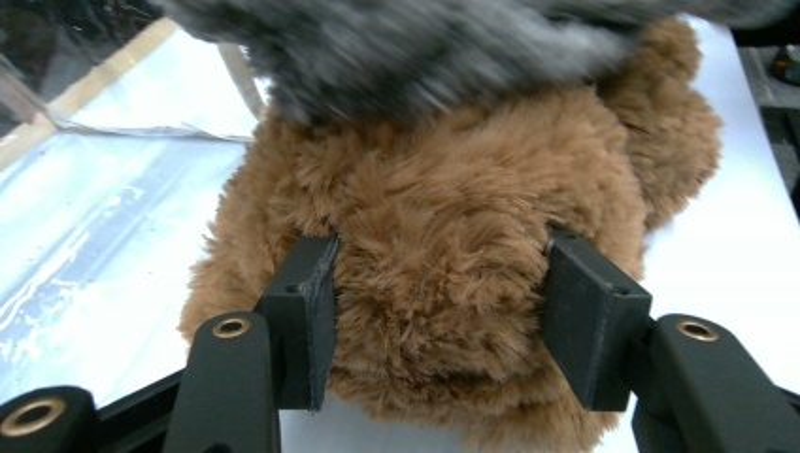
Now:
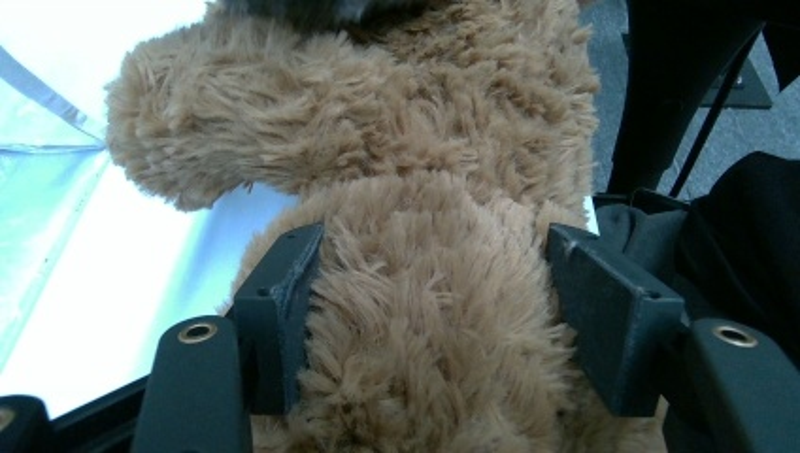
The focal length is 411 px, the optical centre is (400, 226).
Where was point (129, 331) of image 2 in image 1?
hidden
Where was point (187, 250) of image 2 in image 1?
hidden
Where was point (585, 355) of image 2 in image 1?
on the gripper
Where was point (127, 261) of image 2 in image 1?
hidden
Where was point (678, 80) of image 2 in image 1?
out of view
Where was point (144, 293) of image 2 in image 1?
hidden
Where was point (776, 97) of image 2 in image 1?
out of view
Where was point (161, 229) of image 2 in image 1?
hidden
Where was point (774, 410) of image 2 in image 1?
on the gripper
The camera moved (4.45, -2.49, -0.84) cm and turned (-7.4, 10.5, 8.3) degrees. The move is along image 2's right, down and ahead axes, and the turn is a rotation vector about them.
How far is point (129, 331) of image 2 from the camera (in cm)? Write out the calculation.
Match in image 1: hidden, so can't triangulate
Depth by eye ~ 20.1 cm
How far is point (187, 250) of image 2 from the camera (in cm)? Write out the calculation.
Match in image 1: hidden, so can't triangulate
Depth by eye ~ 22.3 cm
